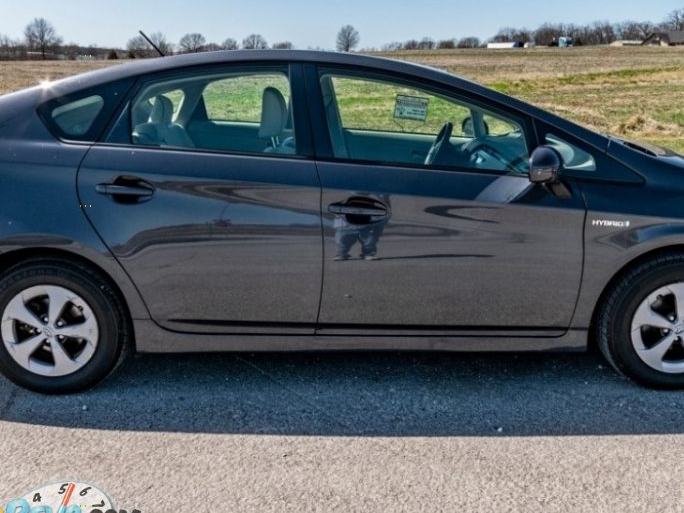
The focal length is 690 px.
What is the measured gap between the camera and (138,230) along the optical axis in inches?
122

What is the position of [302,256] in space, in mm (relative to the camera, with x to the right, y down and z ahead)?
(-176, -2, 3105)

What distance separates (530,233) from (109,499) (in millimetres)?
2023

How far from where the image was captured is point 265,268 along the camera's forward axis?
3128mm

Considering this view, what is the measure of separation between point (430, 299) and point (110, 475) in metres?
1.50

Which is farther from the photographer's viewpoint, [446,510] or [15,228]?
[15,228]

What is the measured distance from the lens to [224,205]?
309cm

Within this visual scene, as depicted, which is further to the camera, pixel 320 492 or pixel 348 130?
pixel 348 130

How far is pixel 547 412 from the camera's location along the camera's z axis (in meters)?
3.12

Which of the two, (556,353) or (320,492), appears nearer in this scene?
(320,492)

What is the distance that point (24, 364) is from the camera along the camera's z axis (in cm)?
327

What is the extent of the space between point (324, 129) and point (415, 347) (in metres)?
1.10

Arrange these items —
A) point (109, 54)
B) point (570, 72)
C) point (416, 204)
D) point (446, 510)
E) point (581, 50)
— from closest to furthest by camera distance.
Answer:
1. point (446, 510)
2. point (416, 204)
3. point (109, 54)
4. point (570, 72)
5. point (581, 50)

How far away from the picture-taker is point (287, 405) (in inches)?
126

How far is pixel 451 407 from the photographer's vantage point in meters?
3.17

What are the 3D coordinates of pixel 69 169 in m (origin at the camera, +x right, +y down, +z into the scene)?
(-1.22, -0.39, 3.12)

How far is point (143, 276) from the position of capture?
10.3 feet

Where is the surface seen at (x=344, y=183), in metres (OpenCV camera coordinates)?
(0.01, -0.33, 3.07)

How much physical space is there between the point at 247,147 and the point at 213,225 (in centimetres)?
42

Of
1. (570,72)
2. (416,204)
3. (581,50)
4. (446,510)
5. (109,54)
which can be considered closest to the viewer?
(446,510)

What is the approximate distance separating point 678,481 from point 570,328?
821mm

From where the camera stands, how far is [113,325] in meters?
3.23

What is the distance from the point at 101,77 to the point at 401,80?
144cm
